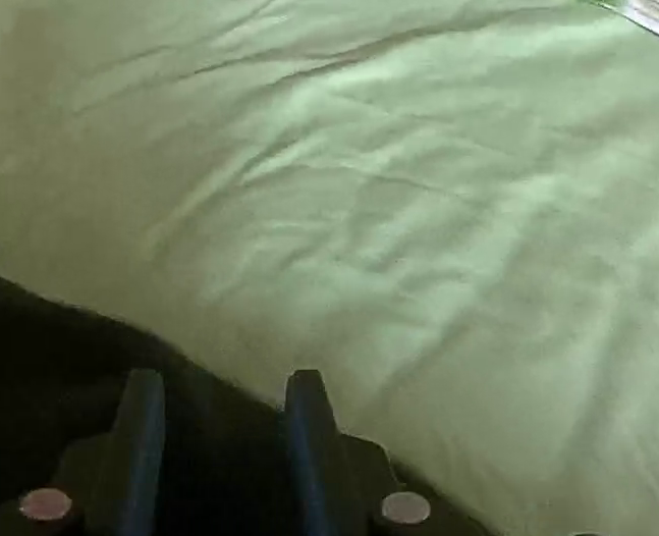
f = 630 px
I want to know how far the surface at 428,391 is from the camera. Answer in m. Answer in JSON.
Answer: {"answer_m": 0.18}
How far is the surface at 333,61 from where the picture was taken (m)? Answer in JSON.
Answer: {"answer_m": 0.28}
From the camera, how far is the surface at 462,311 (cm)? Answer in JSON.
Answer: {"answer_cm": 20}
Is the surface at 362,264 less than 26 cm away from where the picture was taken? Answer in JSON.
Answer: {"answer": true}
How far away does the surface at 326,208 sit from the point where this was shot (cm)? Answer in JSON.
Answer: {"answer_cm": 22}
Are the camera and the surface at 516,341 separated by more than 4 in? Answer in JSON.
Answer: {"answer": true}
